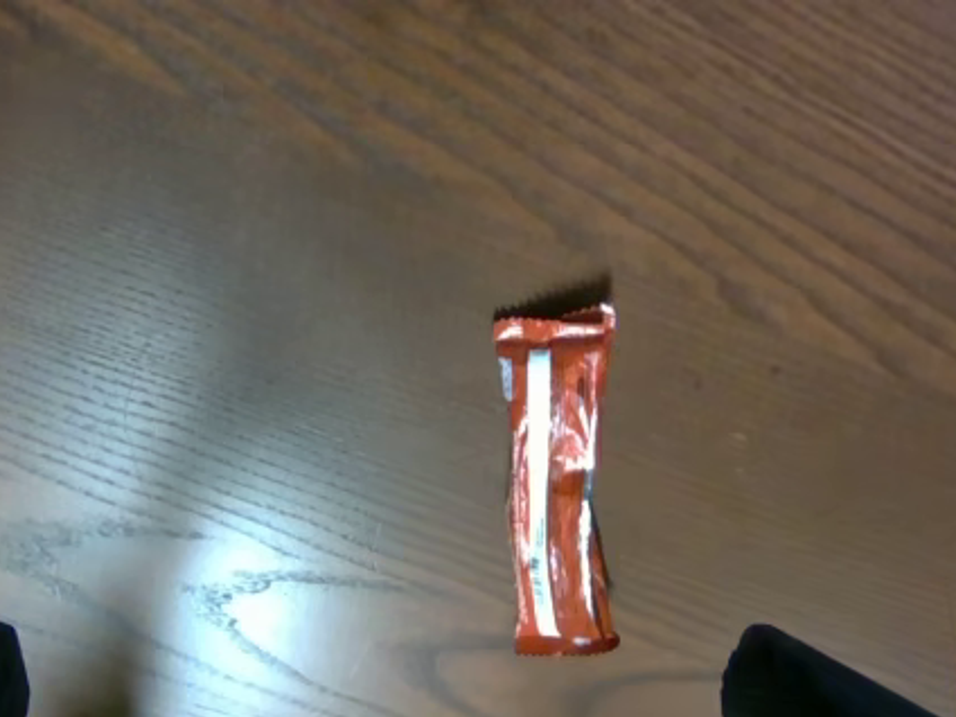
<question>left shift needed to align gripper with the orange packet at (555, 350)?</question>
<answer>No</answer>
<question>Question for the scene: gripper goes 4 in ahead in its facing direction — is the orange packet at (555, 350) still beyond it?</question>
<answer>Yes</answer>
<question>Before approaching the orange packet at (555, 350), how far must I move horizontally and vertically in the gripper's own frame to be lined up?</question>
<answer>Right: 3.1 in, down: 1.7 in</answer>
